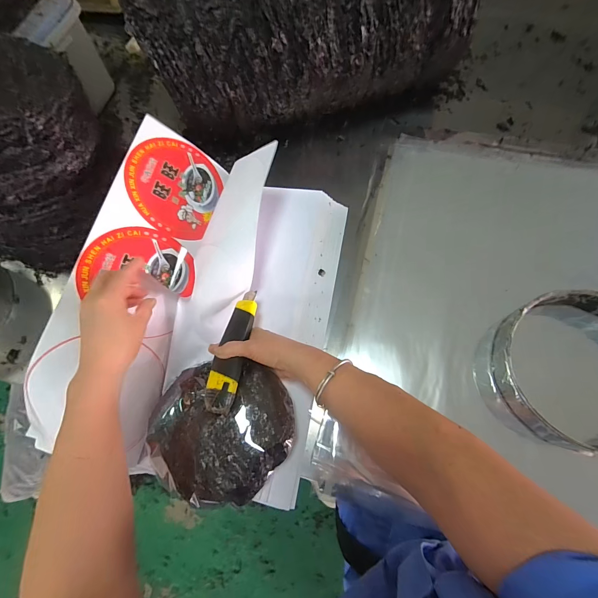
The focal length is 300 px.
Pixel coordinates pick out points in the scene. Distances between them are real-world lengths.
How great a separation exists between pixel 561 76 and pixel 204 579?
148.9cm

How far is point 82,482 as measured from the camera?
255 mm

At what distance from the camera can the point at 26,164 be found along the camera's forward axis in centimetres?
36.5

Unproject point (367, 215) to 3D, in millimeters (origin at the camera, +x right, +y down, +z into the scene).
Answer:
(114, -138, 506)

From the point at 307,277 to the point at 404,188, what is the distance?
0.761 ft

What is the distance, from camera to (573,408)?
40.8cm

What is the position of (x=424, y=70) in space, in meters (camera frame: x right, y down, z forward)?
(0.216, -0.390, 0.526)

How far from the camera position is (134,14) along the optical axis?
0.406m

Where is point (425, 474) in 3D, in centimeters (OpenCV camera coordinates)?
(9.9, 13.7, 23.1)

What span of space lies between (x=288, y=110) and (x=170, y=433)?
1.703ft

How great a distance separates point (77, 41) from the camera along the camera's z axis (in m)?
0.565

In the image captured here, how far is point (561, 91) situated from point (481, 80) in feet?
0.482

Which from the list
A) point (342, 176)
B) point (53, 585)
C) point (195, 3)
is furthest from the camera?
point (342, 176)

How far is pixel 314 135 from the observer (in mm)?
615

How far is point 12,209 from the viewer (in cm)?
39.4

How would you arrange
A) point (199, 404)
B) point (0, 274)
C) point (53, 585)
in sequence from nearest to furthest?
point (53, 585), point (199, 404), point (0, 274)

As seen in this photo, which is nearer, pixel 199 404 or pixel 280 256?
pixel 199 404

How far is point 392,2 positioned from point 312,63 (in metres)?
0.132

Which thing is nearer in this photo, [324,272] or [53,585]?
[53,585]

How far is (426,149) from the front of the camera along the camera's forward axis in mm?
532

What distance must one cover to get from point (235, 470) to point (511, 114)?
2.462ft

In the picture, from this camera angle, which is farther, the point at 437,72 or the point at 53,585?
the point at 437,72

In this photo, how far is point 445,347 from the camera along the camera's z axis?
1.327 ft
